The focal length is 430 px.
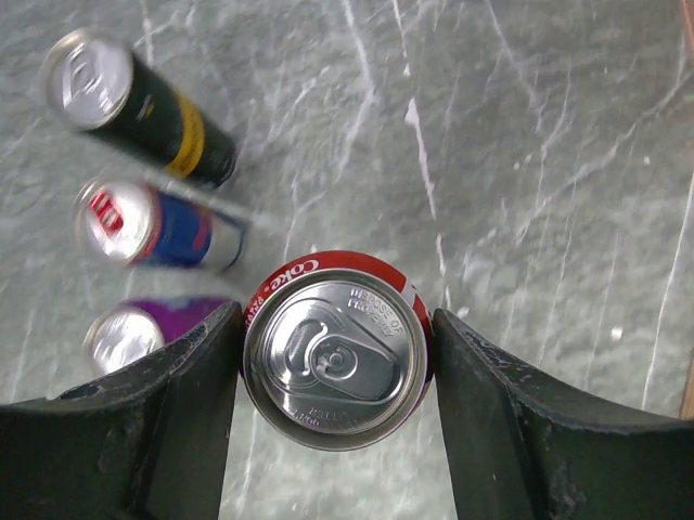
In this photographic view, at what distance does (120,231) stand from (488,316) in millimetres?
258

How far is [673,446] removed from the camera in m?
0.043

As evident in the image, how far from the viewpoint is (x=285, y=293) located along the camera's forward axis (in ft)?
0.413

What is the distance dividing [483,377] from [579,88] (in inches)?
12.52

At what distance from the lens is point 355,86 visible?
350 mm

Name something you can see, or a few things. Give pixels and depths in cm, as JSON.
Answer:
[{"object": "purple can", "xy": [136, 336], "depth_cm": 24.5}, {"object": "black can", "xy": [141, 113], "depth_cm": 23.3}, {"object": "blue can", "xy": [163, 225], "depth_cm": 23.7}, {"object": "Coke can", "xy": [336, 373], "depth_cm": 12.4}]

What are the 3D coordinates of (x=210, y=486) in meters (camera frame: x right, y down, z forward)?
(-0.034, 0.056, 0.105)

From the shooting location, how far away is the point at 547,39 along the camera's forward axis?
328mm

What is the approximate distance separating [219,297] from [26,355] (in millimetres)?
199

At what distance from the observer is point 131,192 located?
0.232 m

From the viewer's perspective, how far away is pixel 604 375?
311mm

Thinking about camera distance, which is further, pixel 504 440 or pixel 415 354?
pixel 415 354

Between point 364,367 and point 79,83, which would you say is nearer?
point 364,367

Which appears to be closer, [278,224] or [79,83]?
[79,83]

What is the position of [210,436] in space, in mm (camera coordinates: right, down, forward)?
(-33, 43, 104)

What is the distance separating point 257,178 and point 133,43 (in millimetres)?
177

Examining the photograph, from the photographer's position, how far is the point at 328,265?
0.126 meters

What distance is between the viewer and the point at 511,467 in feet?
0.250
